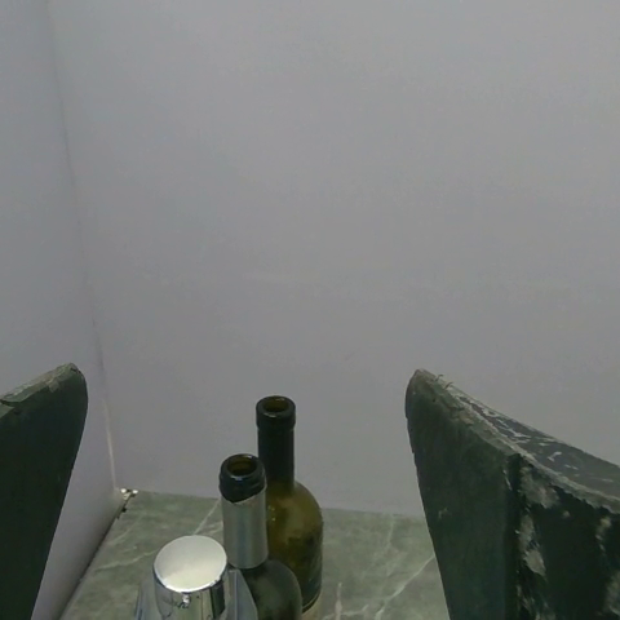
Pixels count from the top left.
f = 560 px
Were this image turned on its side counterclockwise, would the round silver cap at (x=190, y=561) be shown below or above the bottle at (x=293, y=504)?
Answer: below
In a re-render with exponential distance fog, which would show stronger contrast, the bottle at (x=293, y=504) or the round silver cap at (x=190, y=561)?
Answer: the round silver cap
